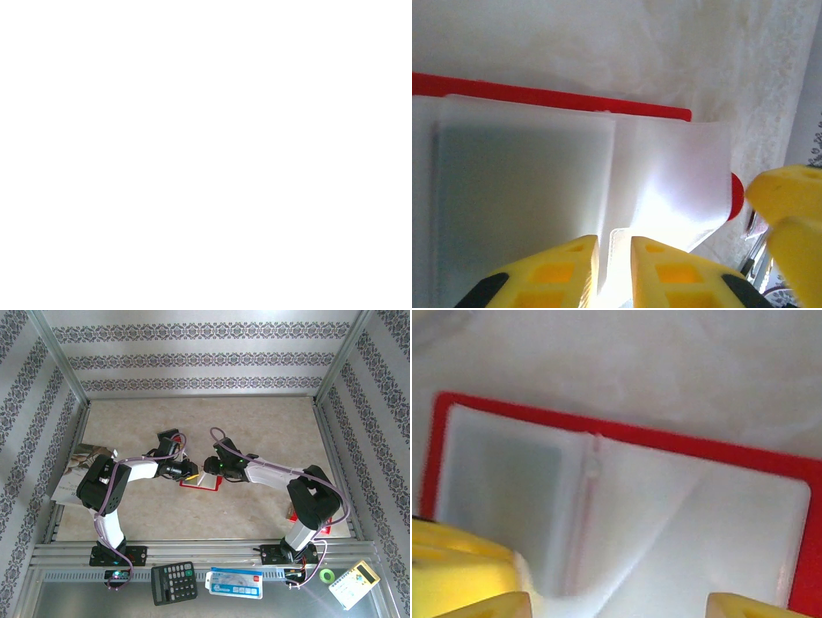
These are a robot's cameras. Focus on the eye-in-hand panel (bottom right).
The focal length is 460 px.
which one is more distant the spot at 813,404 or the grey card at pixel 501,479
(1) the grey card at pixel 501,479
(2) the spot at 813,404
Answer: 1
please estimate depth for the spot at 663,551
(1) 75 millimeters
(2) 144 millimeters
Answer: 2
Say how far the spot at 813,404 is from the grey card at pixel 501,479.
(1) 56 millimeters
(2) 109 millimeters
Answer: 2
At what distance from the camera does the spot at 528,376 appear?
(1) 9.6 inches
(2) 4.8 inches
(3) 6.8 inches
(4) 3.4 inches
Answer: 3
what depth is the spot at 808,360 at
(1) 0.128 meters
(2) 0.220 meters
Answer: 1
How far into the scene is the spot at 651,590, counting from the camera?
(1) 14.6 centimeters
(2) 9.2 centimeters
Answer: 1
